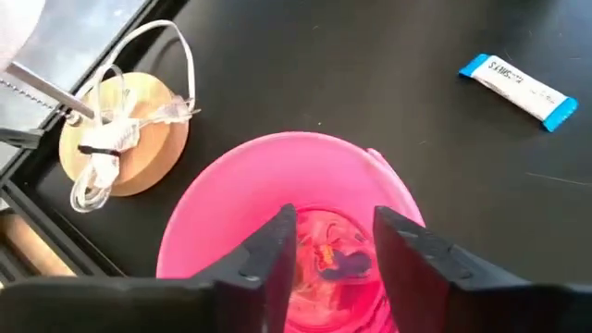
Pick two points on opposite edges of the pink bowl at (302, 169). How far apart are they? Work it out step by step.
Actual size: about 13.0 cm
Opposite edges: (170, 218), (392, 170)
Apparent size = sqrt((392 - 170)^2 + (218 - 170)^2) = 227 px
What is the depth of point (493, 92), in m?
0.282
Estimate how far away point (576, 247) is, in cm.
23.1
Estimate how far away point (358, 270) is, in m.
0.243
